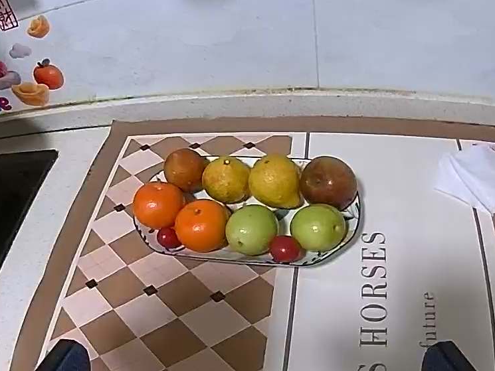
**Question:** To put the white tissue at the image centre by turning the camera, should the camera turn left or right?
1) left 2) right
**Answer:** 2) right

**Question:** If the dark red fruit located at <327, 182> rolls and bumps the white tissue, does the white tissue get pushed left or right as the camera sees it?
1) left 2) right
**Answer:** 2) right

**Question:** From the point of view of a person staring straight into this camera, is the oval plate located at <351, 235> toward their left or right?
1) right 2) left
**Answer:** 2) left

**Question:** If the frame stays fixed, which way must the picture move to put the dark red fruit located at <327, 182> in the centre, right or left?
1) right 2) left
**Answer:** 2) left

